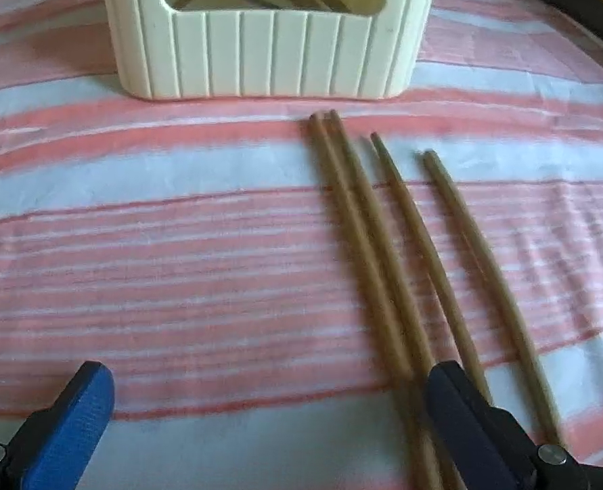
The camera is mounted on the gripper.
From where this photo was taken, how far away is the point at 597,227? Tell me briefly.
That's 0.176 meters.
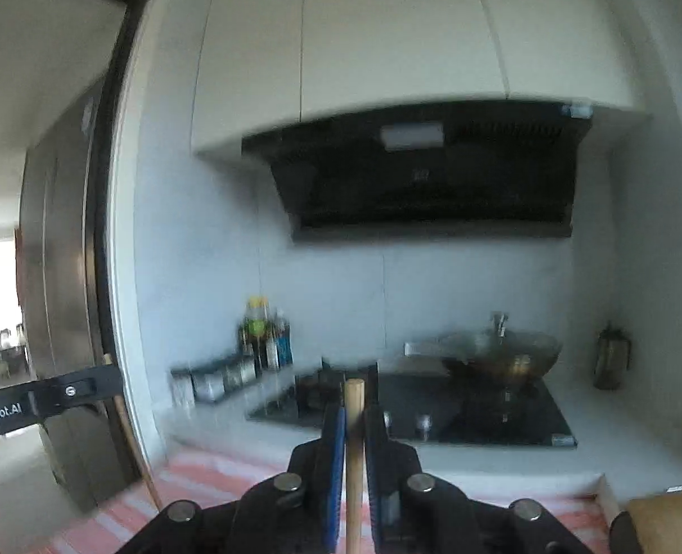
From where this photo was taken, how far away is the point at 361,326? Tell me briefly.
That's 1.176 meters.
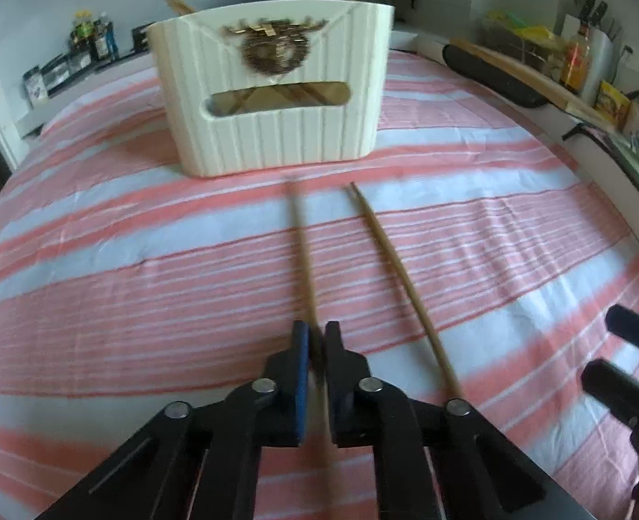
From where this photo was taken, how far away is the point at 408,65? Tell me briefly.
That's 0.418 meters.
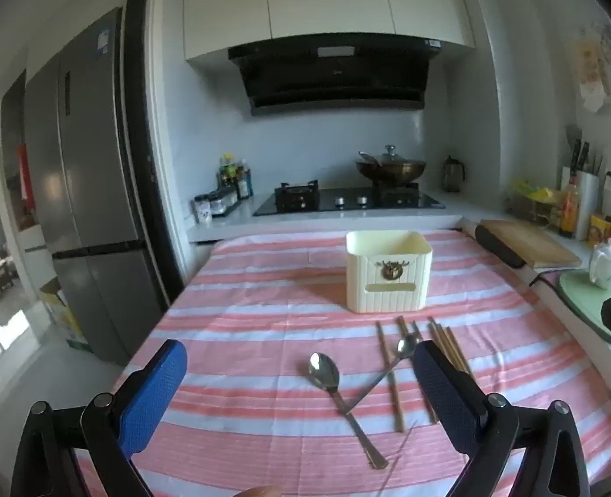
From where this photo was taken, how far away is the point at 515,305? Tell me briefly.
That's 0.442 meters.
